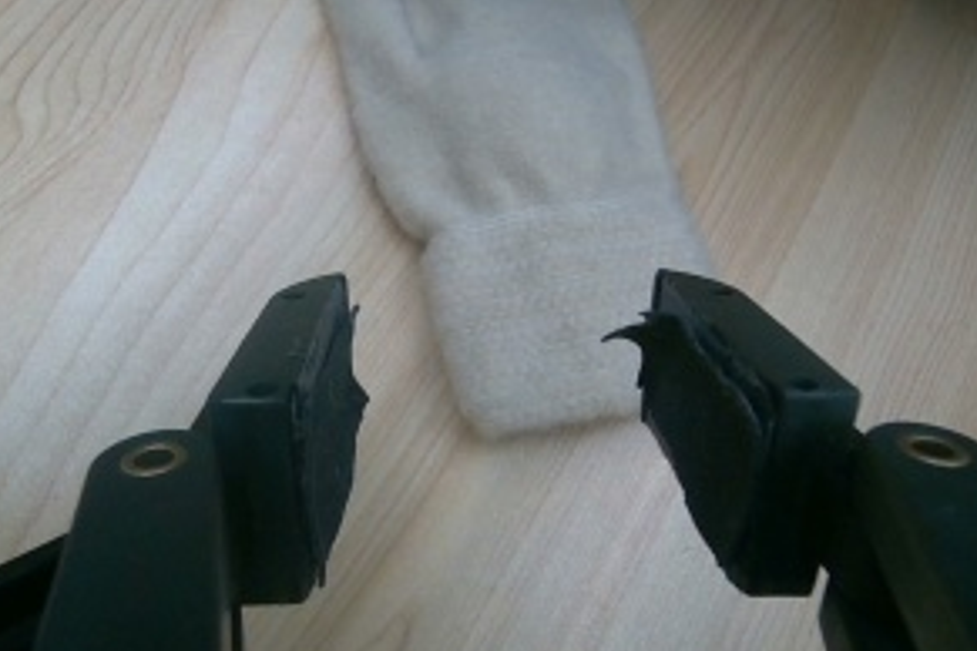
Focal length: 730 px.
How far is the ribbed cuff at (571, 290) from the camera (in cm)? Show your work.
True span ≈ 5.2 cm
Opposite edges: (558, 210), (592, 419)
Apparent span = √((592 − 558)² + (419 − 210)²) = 212 px
Distance = focal length × true span / apparent span = 730 × 5.2 / 212 = 17.9 cm
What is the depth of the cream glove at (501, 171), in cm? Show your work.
True span ≈ 7.8 cm
Opposite edges: (390, 207), (656, 122)
Apparent span = √((656 − 390)² + (207 − 122)²) = 279 px
Distance = focal length × true span / apparent span = 730 × 7.8 / 279 = 20.4 cm
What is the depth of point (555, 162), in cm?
18.3
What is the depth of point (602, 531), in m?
0.179
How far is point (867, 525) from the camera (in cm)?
7.2
